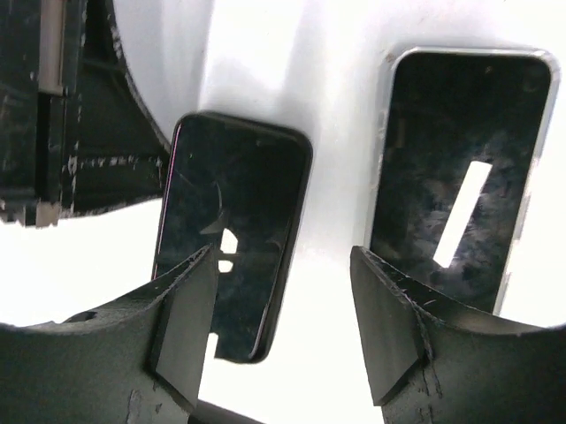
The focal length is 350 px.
Depth reading at the surface at (51, 387)? 0.048 m
Depth reading at the surface at (248, 65)? 0.192 m
Depth reading at the surface at (363, 87)? 0.182 m
Depth reading at the surface at (32, 73)? 0.107 m
Depth reading at the surface at (214, 127)? 0.181 m
